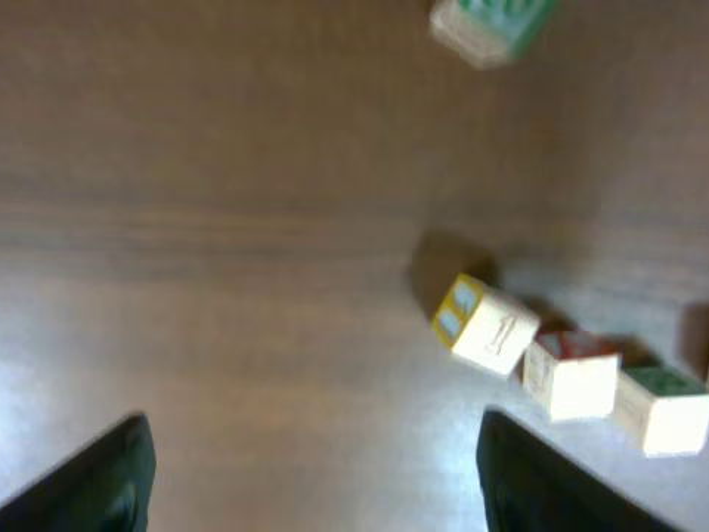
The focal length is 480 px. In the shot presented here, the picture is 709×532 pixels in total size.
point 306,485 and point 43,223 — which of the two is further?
point 306,485

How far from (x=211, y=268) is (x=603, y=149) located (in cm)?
18.8

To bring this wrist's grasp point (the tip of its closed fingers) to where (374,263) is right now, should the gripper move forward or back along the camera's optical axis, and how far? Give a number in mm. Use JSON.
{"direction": "forward", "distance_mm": 135}

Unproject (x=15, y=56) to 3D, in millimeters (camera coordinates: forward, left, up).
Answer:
(183, 137, 85)

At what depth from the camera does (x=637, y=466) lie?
0.288 metres

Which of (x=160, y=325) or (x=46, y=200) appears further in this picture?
(x=160, y=325)

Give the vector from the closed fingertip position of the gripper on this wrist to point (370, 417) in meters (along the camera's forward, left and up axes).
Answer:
(0.161, -0.016, -0.046)

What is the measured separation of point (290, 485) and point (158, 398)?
88mm

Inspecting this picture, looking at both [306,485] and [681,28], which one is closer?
[681,28]

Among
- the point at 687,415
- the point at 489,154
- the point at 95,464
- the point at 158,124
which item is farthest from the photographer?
the point at 687,415

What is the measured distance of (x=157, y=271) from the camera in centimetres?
21.7

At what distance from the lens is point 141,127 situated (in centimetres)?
19.7

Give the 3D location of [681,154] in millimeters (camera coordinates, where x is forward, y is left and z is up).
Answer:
(232, -151, 52)

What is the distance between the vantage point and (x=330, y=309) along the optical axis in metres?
0.234

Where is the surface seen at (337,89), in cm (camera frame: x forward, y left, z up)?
(20.3, 0.8, 7.5)

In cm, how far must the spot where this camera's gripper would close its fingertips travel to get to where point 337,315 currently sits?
14.1

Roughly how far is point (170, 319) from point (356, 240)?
0.318 ft

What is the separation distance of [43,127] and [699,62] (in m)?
0.285

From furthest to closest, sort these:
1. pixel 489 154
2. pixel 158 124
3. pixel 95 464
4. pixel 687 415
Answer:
pixel 687 415, pixel 489 154, pixel 158 124, pixel 95 464

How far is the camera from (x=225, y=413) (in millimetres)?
244

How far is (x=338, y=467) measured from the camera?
0.263m

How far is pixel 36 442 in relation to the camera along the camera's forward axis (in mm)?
235

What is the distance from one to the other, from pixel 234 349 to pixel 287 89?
0.407ft

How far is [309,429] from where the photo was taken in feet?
0.830

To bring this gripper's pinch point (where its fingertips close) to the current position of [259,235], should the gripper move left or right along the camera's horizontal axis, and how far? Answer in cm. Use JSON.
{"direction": "left", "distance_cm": 3.6}

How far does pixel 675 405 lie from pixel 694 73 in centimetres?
15.3

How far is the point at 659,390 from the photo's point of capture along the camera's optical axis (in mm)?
246
